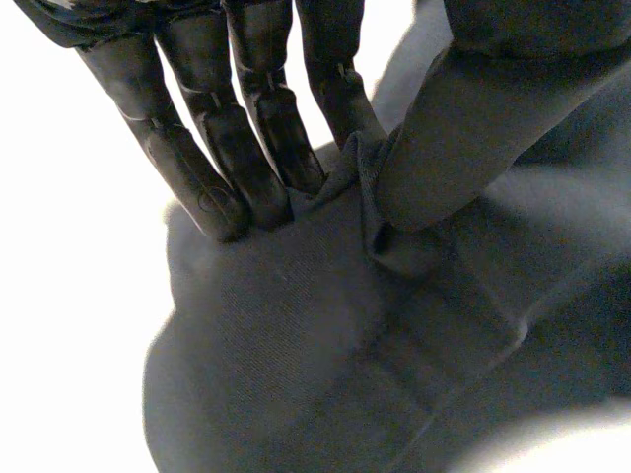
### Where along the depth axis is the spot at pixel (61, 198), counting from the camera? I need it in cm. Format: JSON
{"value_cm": 59.5}

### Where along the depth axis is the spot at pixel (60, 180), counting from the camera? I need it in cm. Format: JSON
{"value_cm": 59.0}

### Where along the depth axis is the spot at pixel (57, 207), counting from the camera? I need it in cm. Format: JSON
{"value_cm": 59.3}

